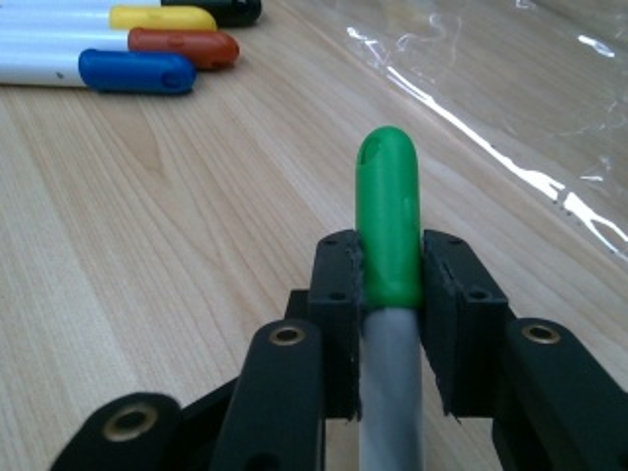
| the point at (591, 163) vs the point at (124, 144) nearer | the point at (591, 163) |
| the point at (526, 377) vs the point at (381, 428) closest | the point at (526, 377) |
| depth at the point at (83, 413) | 13.0 cm |
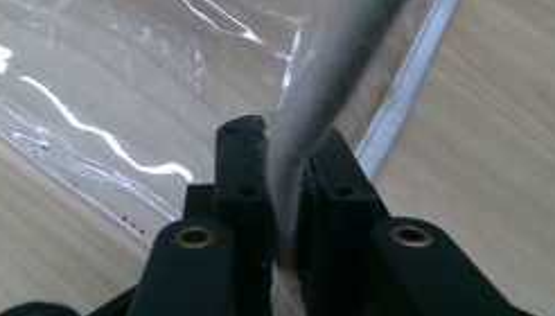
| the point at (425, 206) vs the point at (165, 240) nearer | the point at (165, 240) |
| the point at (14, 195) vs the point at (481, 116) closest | the point at (14, 195) |
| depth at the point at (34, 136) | 15.0 cm |
